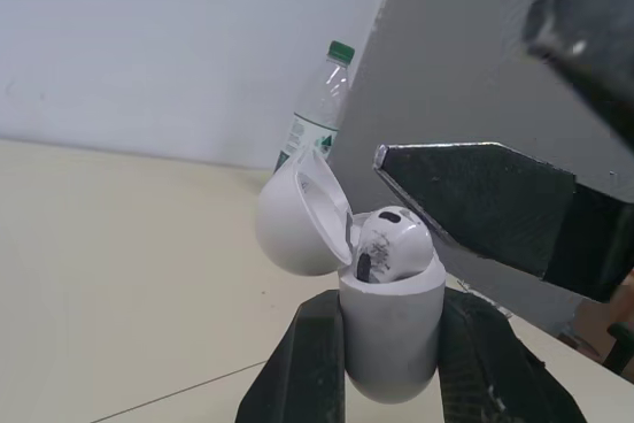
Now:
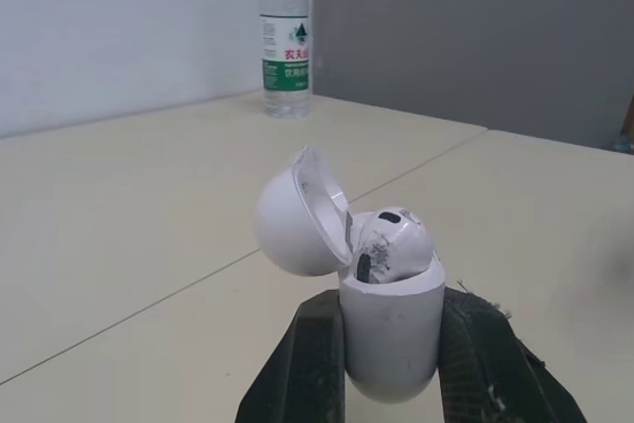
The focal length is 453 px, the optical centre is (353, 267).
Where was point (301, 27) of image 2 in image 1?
[329, 138]
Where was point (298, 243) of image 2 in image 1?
moved
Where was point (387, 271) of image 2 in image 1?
moved
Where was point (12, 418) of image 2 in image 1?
out of view
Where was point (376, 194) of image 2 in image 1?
hidden
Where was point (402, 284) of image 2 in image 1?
moved
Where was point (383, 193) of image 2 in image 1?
hidden
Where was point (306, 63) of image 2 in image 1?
hidden
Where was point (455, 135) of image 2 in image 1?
hidden
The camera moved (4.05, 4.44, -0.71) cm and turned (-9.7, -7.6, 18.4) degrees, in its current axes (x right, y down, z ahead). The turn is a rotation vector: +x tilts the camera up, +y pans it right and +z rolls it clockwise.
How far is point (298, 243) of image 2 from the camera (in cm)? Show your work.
Same point in image 1: it moved, so can't triangulate
Depth ≈ 7.5 cm
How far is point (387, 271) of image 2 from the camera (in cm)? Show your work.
Same point in image 1: it moved, so can't triangulate
Depth ≈ 7.6 cm
